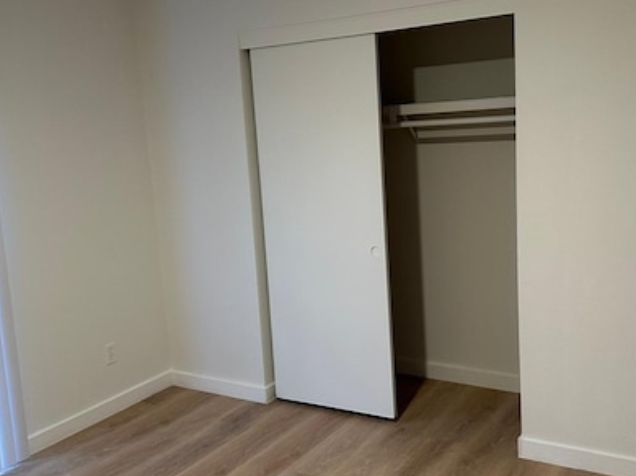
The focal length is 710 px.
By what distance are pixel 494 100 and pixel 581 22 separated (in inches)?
29.3

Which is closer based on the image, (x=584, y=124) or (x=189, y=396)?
(x=584, y=124)

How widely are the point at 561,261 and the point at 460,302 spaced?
3.79 feet

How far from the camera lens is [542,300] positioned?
10.4 ft

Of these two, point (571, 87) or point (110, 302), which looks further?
point (110, 302)

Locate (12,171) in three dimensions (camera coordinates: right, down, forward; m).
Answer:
(-1.51, -0.33, 3.50)

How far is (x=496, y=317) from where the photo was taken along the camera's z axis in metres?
4.09

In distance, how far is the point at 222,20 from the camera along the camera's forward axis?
3838 millimetres

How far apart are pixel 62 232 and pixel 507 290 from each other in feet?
8.06

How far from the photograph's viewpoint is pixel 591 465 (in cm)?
315

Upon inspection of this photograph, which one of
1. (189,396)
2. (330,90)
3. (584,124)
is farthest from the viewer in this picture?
(189,396)

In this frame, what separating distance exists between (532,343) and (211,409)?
73.7 inches

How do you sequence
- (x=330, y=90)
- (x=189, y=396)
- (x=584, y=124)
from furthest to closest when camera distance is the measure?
1. (x=189, y=396)
2. (x=330, y=90)
3. (x=584, y=124)

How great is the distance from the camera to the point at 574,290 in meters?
3.08

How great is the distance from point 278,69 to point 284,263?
106 cm

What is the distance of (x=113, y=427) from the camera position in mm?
3926

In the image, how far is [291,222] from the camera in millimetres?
3908

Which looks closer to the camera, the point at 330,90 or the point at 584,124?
the point at 584,124

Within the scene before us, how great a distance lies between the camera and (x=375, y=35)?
135 inches

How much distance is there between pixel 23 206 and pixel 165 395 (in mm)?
1483

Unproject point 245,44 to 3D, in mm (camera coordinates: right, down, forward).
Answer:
(-389, -1036, 3793)

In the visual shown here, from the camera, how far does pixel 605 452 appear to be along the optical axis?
3.12 meters

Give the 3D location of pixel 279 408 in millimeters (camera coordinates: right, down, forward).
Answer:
(-218, 966, 4066)
